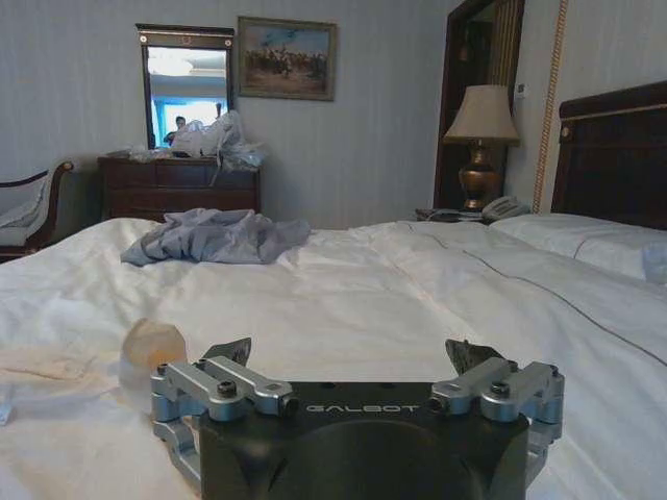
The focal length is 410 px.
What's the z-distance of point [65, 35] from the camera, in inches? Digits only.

125.4

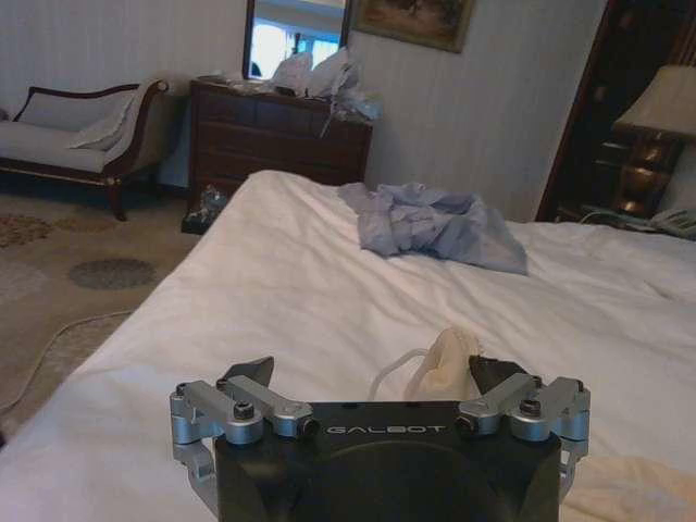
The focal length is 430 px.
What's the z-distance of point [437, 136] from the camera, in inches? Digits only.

132.1

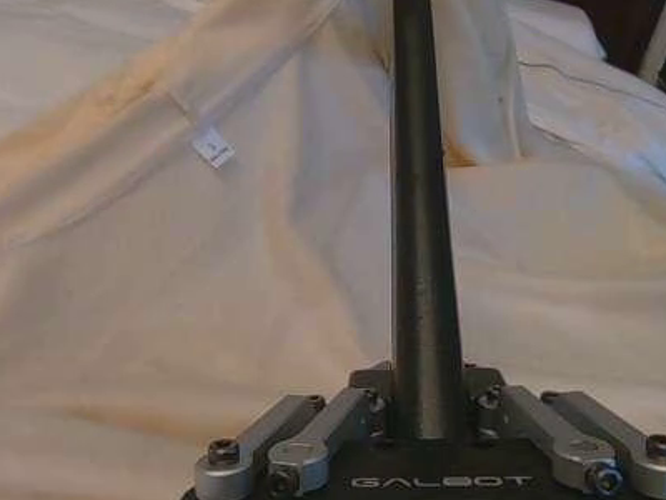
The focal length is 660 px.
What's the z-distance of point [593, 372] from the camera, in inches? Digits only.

14.8

